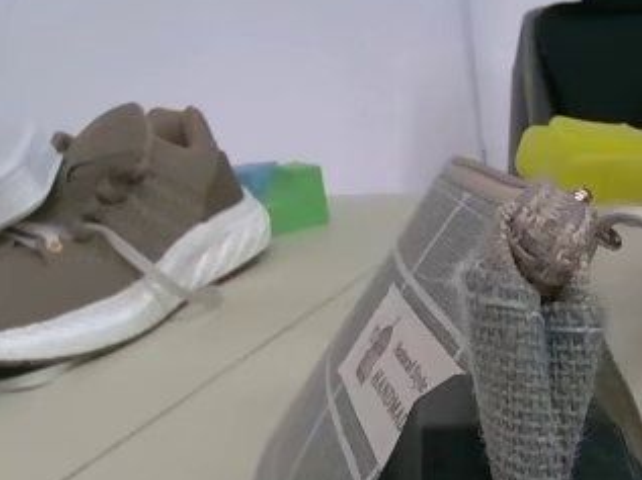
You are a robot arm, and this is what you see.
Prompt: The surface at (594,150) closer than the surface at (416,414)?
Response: nope

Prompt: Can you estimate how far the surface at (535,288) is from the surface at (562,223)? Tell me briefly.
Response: Around 0.7cm.

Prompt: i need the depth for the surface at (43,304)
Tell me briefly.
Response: Roughly 42.3cm.

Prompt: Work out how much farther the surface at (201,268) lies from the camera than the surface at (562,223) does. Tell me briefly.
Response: About 45.0cm further away.

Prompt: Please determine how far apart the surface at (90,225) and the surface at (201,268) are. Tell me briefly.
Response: Roughly 8.1cm in a straight line.

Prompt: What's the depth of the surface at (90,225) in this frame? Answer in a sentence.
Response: That's 46.0cm.

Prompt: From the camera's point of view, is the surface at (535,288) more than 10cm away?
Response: nope

